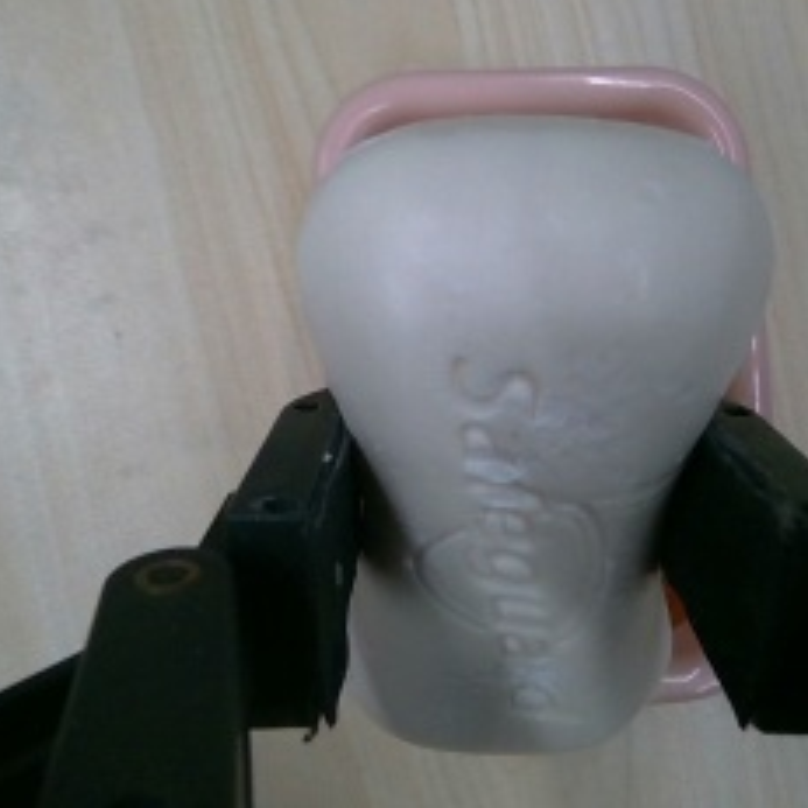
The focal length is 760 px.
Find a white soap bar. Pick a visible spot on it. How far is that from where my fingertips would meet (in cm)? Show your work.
Where the fingertips would meet: at (496, 432), depth ~ 11.2 cm
White soap bar: at (536, 250), depth ~ 7.1 cm
Ahead = object depth - fingertip depth = 7.1 - 11.2 = -4.1 cm
Right of the fingertips ~ 0.1 cm
Down from the fingertips ~ -1.9 cm
Total distance = sqrt(ahead**2 + right**2 + down**2) = sqrt((-4.1)**2 + 0.1**2 + (-1.9)**2) = 4.5 cm
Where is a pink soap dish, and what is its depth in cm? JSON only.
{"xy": [641, 96], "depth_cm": 14.6}
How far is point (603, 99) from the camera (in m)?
0.145
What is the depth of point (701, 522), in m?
0.085
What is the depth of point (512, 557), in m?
0.083
